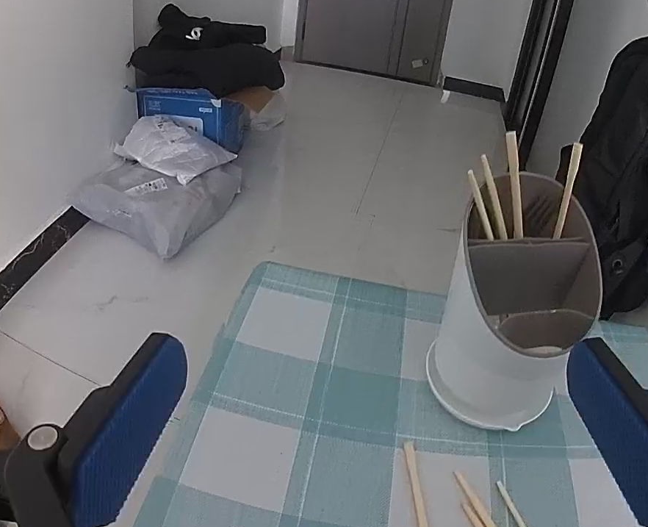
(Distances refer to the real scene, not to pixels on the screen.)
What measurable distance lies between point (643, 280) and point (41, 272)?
1.241 m

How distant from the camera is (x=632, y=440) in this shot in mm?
68

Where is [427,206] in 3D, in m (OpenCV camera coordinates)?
(0.320, -0.177, 1.378)

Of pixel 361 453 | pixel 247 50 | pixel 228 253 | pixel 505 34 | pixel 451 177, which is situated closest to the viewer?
pixel 361 453

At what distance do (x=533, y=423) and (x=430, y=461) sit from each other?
0.100 metres

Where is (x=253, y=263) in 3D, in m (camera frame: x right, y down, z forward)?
(-0.171, 0.002, 1.097)

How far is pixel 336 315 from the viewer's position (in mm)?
424

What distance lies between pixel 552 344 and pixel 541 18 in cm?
207.3

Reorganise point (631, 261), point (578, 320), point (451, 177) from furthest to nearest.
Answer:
point (451, 177), point (631, 261), point (578, 320)

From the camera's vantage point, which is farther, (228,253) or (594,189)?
(228,253)

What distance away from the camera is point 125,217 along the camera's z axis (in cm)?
104.9

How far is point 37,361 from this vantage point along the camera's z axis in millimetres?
795

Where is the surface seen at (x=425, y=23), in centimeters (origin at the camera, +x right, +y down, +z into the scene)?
(53.0, -128.4, 215.2)

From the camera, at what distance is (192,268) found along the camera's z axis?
106.4 cm

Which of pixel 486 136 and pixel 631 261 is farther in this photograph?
pixel 486 136

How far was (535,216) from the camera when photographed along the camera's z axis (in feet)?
1.035

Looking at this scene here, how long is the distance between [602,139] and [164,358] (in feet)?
1.831

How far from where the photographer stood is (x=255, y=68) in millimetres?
1328

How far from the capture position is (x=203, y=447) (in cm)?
30.4

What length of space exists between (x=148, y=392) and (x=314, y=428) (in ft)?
0.848

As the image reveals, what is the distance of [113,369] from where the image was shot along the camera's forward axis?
0.816 metres

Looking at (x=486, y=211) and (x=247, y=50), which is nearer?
(x=486, y=211)

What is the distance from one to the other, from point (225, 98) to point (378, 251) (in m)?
0.612
